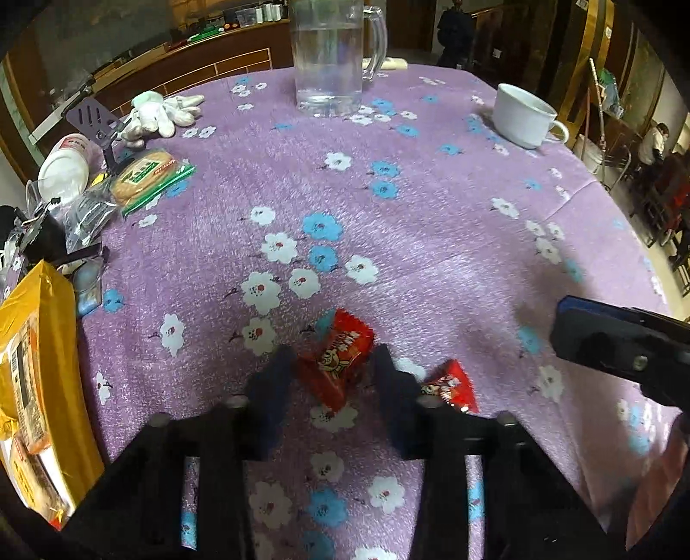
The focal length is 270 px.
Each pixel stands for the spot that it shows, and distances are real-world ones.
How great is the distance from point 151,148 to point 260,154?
0.564 feet

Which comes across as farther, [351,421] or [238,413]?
[351,421]

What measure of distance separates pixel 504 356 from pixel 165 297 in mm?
211

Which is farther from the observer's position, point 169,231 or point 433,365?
point 169,231

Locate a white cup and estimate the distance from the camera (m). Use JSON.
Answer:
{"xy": [523, 116], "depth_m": 0.203}

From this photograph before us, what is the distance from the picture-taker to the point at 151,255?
6.48 inches

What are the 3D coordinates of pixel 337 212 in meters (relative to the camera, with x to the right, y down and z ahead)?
(0.004, -0.048, 0.180)

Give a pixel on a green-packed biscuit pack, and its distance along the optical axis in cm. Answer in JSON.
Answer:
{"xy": [146, 176], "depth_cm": 19.8}

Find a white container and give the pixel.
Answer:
(64,166)

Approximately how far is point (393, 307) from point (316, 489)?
10.5 centimetres

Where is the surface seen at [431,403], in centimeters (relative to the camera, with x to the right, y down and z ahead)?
(3.1, 3.7, 7.2)

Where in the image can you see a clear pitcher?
[327, 60]

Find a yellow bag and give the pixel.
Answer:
(35, 387)

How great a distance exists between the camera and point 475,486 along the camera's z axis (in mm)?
91

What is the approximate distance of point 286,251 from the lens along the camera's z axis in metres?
0.164

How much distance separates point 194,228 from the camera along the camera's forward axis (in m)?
0.176

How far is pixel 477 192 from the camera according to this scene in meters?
0.193

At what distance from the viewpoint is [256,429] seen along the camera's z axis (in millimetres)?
65

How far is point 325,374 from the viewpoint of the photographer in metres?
0.112

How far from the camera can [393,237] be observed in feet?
0.548

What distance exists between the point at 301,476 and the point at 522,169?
32.7cm

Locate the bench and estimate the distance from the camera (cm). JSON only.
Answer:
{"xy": [431, 215], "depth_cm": 17.8}

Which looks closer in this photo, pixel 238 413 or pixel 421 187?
pixel 238 413
